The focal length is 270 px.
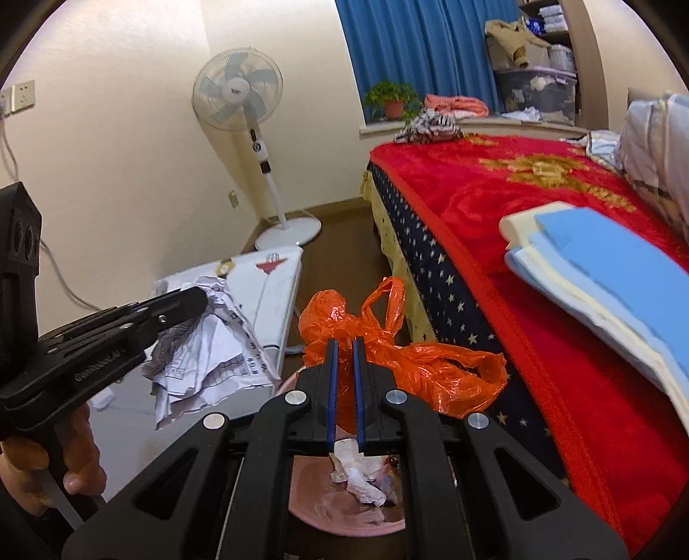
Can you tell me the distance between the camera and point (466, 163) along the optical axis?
527mm

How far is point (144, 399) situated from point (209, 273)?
370 mm

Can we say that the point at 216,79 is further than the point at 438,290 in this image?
Yes

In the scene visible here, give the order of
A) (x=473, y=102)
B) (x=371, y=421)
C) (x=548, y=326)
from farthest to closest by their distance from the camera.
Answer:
(x=473, y=102), (x=548, y=326), (x=371, y=421)

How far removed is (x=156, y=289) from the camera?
0.63m

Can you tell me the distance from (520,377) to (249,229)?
1529mm

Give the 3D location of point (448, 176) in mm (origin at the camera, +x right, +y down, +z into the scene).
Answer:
(206, -209, 464)

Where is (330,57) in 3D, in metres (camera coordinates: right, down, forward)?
(-0.080, -1.251, 1.074)

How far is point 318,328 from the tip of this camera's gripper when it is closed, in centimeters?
2.6

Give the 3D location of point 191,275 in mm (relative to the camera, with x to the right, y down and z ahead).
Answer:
(-420, -20, 641)

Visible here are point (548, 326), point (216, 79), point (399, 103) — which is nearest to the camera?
point (548, 326)

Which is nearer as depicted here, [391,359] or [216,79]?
[391,359]

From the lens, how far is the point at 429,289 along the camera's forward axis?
0.33m

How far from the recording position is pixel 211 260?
1.02m

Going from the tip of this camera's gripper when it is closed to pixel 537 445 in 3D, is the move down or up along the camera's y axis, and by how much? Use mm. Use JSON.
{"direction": "down", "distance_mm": 70}

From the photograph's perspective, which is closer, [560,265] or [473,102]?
[560,265]

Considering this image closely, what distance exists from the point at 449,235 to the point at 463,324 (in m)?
0.12

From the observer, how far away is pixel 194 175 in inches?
36.95

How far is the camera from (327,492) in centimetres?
36.8

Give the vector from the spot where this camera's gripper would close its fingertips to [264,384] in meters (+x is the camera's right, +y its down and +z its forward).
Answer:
(-0.045, 0.019, 0.003)

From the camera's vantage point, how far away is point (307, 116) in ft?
4.20

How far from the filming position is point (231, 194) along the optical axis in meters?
1.27

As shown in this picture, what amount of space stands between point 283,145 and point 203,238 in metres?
0.76

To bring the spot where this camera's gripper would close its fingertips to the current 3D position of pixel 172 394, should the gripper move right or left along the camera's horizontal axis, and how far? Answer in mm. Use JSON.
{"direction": "left", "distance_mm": 93}

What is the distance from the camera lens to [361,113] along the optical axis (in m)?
1.29

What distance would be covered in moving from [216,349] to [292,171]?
1531 millimetres

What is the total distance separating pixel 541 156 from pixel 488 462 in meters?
0.87
